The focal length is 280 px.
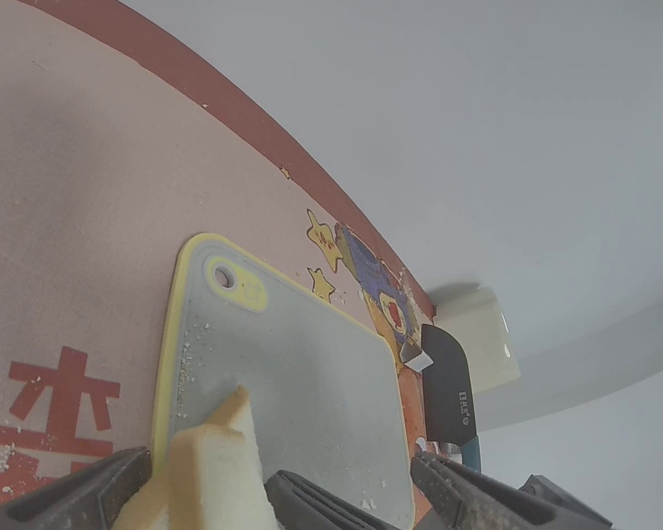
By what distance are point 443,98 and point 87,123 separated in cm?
38.4

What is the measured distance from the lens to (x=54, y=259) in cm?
7.4

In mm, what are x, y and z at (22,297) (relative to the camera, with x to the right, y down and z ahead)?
(-98, 6, 59)

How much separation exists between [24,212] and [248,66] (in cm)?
29.1

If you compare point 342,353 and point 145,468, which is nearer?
point 145,468

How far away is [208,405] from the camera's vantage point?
10.0 cm

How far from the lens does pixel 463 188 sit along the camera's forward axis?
1.531ft

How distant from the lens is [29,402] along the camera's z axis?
0.05 metres

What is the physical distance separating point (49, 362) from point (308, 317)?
0.15 meters

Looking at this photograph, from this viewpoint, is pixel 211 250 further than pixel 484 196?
No

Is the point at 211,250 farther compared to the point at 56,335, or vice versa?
the point at 211,250

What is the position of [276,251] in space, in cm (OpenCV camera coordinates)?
(-3.9, -1.0, 20.3)

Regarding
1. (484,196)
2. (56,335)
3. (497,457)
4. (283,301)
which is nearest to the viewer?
(56,335)

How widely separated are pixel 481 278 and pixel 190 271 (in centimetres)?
70.3

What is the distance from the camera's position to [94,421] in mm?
62

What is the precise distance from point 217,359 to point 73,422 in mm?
66

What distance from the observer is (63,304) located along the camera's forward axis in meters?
0.07

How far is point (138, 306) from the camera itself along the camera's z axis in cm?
9.6

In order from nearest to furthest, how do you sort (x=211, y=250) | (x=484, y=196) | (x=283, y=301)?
1. (x=211, y=250)
2. (x=283, y=301)
3. (x=484, y=196)

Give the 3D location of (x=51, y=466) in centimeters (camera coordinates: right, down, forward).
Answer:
(-7.9, 5.6, 4.3)

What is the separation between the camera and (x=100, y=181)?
0.10m

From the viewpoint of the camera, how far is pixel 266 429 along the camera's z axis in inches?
4.74

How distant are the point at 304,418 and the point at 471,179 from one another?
45.1cm
